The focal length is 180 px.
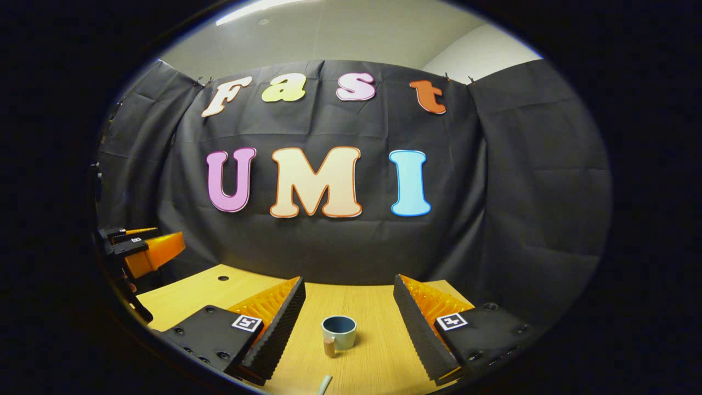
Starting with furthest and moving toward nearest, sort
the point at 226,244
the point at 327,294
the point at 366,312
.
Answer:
the point at 226,244 → the point at 327,294 → the point at 366,312

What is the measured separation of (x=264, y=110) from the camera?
63.1 cm

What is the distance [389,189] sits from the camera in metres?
0.67

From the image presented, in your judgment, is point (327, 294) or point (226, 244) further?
point (226, 244)

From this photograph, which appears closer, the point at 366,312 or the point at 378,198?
the point at 366,312

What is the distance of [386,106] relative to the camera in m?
0.69

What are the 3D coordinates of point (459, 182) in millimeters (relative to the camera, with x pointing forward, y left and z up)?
(671, -478, 95)

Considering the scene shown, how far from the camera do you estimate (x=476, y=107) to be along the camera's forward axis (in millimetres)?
715

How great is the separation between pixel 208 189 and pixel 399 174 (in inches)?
32.80

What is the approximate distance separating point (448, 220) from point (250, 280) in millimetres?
879

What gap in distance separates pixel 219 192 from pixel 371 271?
29.98 inches

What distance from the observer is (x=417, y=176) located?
0.66 m

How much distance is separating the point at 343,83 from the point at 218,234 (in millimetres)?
1011

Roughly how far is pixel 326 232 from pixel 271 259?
0.28 metres

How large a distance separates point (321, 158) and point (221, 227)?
0.56m

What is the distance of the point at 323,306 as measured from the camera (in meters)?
0.48

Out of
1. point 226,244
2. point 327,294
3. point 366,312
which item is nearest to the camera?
point 366,312

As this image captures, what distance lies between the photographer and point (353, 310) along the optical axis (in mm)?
463

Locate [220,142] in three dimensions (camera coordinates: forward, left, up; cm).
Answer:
(60.0, 59.8, 31.0)

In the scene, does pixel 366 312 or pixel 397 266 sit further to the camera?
pixel 397 266

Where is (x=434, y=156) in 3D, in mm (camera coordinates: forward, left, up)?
(683, -360, 223)

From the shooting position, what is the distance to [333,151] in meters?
0.65

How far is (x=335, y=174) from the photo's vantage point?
0.65m
